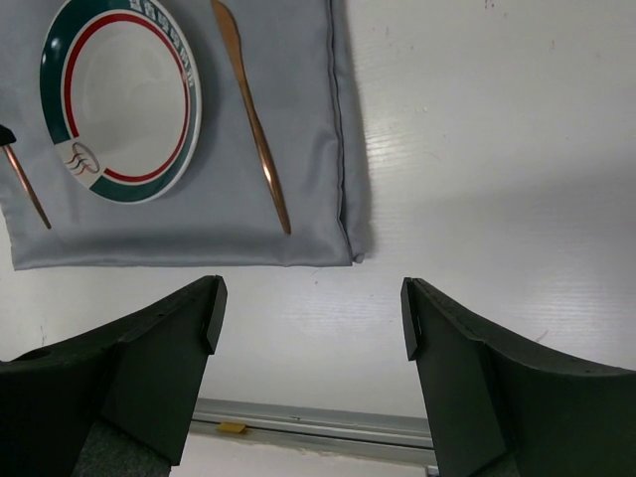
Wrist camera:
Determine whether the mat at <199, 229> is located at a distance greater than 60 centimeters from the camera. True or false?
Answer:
False.
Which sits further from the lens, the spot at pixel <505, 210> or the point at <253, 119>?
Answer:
The point at <253, 119>.
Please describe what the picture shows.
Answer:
Two dark gripper jaws extend over a white surface on which a grey cloth holds a plate with a green and red rim and slender copper-coloured utensils.
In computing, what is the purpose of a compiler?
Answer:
Translating source code into machine code
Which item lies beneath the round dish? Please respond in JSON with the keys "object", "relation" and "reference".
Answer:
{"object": "grey cloth", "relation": "under", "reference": "round dish"}
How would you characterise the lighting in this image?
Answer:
The lighting is rather dim and uneven, with soft shadows across the white surface.
